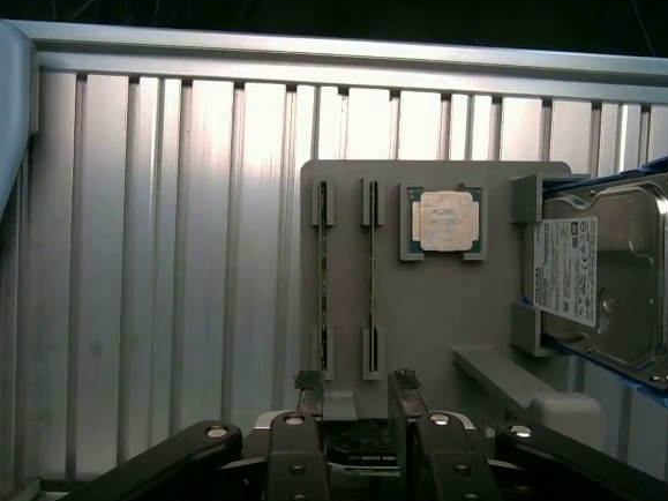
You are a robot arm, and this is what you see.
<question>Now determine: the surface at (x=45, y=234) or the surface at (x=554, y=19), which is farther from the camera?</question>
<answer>The surface at (x=554, y=19)</answer>
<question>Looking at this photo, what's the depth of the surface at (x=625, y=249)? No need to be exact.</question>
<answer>23 cm</answer>
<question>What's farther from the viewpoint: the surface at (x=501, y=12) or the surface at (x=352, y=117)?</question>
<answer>The surface at (x=501, y=12)</answer>
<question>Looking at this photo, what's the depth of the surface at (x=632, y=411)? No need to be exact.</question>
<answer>37 cm</answer>
